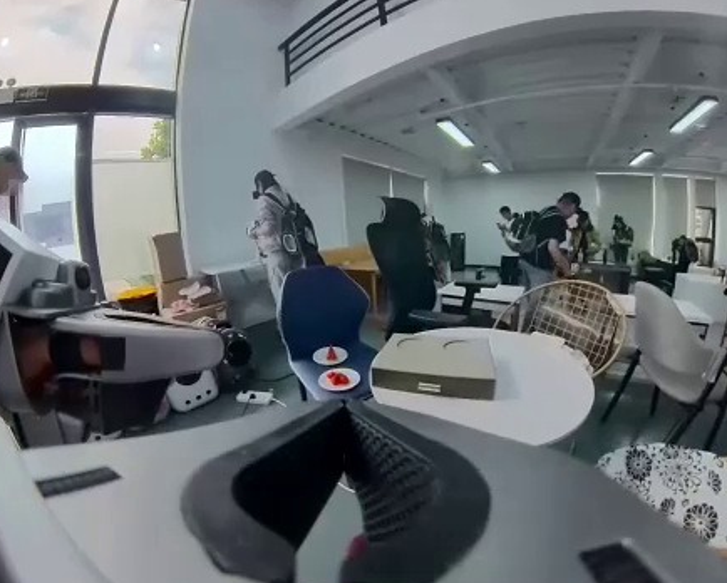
Along the camera's viewing axis, the surface at (185, 300) is 1.85 meters out.
From the lens, the surface at (258, 391) is about 1.51 meters away.
Of the surface at (439, 357) and the surface at (506, 180), the camera is farther from the surface at (506, 180).
Out of the surface at (325, 332) and the surface at (496, 71), the one further from the camera is the surface at (496, 71).
Measured from the camera, the surface at (494, 431) is 0.35 meters away.
